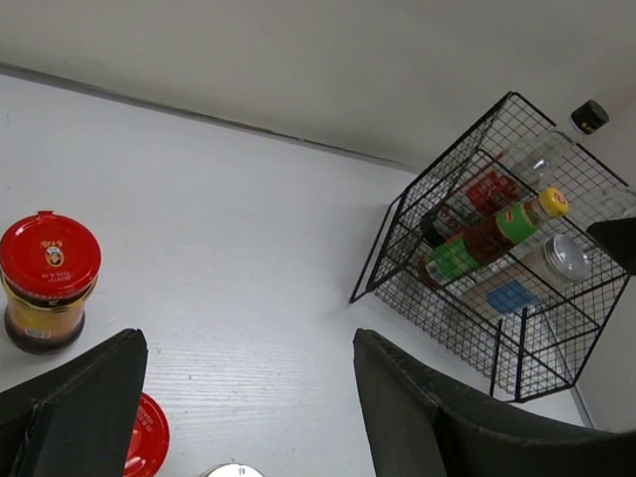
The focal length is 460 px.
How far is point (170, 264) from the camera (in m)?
0.506
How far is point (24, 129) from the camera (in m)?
0.503
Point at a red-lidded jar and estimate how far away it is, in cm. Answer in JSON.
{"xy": [48, 252], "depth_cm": 31.3}
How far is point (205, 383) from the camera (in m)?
0.461
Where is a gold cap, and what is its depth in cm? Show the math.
Location: (553, 202)
Endpoints: (545, 189), (563, 216)
Size in pixels = sqrt((563 - 545)^2 + (216 - 189)^2) = 32 px
True size: about 3.4 cm
Depth = focal length * true size / size in pixels = 460 * 3.4 / 32 = 48.9 cm
